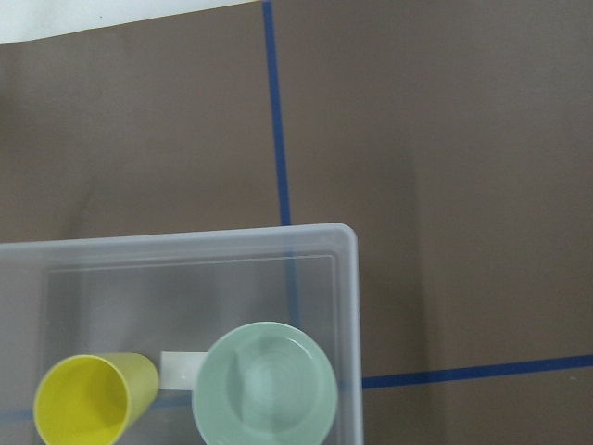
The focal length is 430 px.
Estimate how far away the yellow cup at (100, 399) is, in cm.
34.3
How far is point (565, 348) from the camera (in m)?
0.392
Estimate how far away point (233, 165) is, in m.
0.433
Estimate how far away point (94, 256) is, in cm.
41.9
